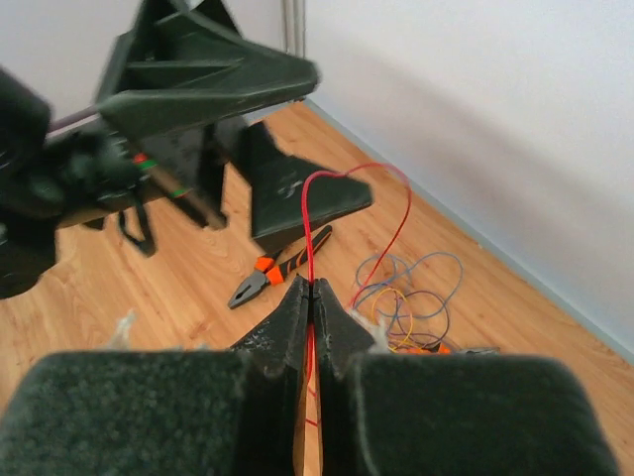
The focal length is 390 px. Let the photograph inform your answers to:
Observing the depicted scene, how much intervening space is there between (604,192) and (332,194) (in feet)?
1.289

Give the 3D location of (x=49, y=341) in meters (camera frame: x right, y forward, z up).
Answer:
(-0.366, 0.526, -0.146)

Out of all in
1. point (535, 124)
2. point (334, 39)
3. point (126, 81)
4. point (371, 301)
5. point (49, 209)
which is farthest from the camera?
point (334, 39)

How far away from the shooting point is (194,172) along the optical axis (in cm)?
19.6

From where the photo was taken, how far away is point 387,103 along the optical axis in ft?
2.153

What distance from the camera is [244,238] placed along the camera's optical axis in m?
0.622

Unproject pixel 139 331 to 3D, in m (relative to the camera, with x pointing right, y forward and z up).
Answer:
(-0.244, 0.533, -0.134)

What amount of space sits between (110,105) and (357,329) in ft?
0.408

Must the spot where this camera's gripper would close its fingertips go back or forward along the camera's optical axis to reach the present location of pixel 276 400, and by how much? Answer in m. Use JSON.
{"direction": "back", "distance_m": 0.104}

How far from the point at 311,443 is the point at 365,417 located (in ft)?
0.237

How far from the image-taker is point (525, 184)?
1.707ft

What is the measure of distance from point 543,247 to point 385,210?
240mm

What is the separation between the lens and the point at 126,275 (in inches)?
23.03

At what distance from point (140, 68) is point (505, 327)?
543 millimetres

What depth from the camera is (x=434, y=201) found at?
0.682 m

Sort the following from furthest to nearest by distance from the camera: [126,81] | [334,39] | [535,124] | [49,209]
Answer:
1. [334,39]
2. [535,124]
3. [49,209]
4. [126,81]

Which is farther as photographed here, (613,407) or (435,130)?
(435,130)

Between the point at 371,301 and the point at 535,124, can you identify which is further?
the point at 371,301

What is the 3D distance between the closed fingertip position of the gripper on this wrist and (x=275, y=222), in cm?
8.6

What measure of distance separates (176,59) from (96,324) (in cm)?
48.2

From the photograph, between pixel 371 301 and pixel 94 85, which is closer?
pixel 371 301

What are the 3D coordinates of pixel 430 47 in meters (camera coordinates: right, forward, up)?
(0.161, 0.530, 0.261)

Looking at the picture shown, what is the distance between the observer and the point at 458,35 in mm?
486

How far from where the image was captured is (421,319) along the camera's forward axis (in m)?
0.540

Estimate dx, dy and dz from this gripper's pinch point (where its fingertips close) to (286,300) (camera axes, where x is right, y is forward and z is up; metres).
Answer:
(-0.002, -0.033, 0.000)

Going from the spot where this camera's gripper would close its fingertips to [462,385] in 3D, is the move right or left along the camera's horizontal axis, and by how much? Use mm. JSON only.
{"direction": "right", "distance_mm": 19}

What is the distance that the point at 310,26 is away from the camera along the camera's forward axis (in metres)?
0.722
